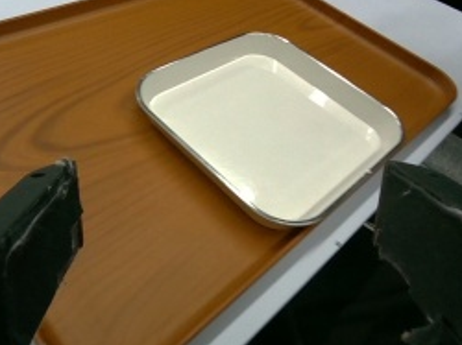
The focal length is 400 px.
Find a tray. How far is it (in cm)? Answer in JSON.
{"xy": [285, 133], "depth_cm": 29.3}
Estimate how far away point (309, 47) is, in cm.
37.3
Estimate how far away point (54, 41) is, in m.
0.321
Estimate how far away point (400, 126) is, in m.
0.293
